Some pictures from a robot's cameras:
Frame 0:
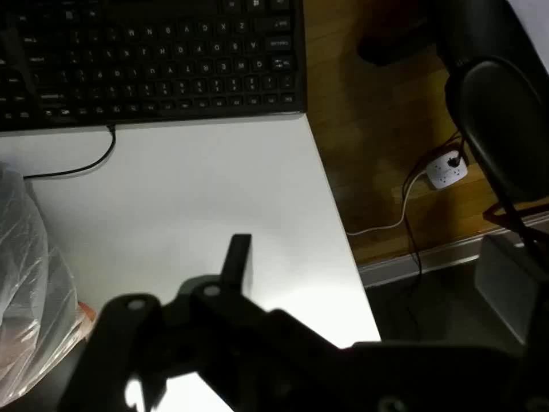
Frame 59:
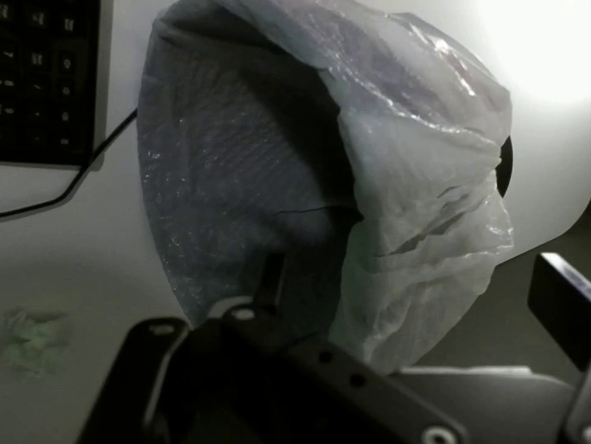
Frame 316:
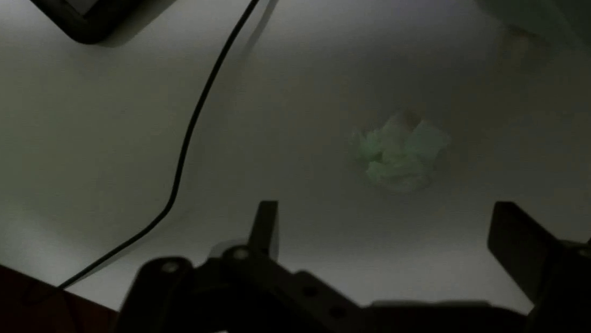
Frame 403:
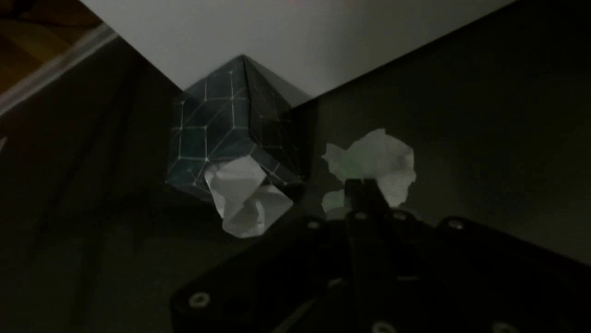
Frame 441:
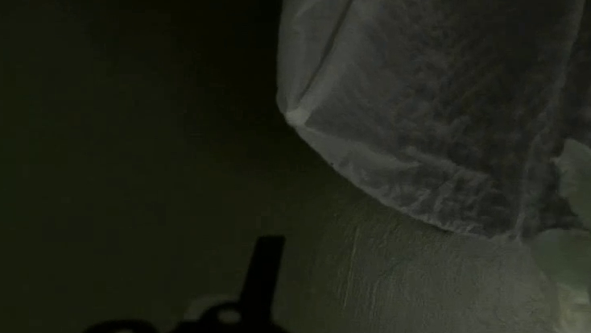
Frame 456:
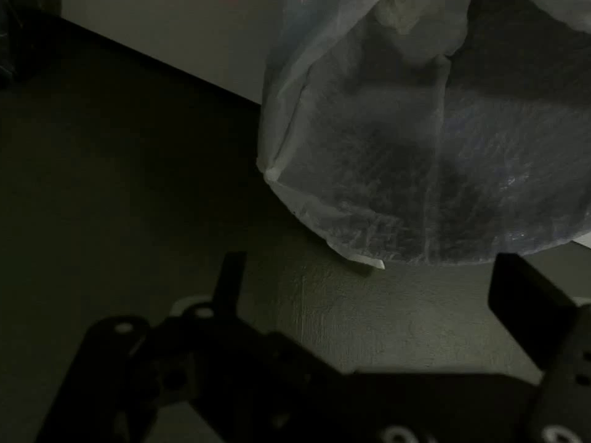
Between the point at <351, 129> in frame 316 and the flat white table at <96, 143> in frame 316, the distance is 17.1 centimeters.
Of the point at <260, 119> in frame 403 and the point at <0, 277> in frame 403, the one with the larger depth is the point at <0, 277> in frame 403.
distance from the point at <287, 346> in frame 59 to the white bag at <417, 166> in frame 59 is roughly 14.9 centimeters
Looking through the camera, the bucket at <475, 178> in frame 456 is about 43.2 centimeters away.
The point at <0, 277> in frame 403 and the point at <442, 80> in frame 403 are 83.3 centimeters apart.
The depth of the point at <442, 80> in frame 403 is 39.0 centimeters.
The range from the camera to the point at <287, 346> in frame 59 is 9.6 centimeters.
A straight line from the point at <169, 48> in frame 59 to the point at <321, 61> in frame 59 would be 16.8 centimeters long.
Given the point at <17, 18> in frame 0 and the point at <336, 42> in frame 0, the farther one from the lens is the point at <336, 42> in frame 0.
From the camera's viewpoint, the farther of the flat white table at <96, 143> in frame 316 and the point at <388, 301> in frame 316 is the point at <388, 301> in frame 316.
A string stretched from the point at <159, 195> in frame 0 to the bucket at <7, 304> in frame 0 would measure 20.3 centimeters.
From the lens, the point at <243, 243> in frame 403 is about 42.0 centimeters away.
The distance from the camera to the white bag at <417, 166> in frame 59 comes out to 22.0 centimeters.
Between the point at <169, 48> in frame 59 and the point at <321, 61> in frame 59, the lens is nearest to the point at <321, 61> in frame 59.
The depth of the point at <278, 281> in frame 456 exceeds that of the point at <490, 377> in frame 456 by 40.3 centimeters.
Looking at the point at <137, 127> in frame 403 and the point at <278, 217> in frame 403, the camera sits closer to the point at <278, 217> in frame 403.
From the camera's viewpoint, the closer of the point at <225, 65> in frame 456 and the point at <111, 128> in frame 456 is the point at <111, 128> in frame 456.
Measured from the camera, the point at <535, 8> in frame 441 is 40.5 centimeters away.
